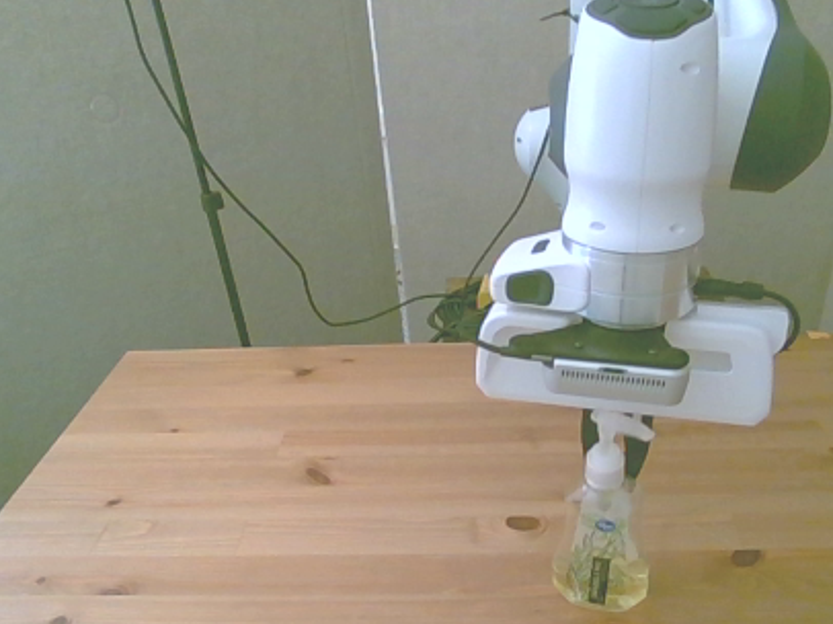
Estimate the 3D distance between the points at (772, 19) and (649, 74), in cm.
18.6
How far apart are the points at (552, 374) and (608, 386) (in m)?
0.038
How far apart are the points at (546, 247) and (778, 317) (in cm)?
15.3
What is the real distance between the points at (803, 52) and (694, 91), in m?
0.122
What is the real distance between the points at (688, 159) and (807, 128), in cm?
11.1
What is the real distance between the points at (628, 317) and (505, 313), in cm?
8.3
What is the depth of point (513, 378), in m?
0.558
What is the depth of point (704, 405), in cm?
53.2
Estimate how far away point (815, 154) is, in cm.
52.1
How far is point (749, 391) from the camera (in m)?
0.519
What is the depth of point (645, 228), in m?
0.462
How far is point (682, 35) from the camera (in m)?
0.417
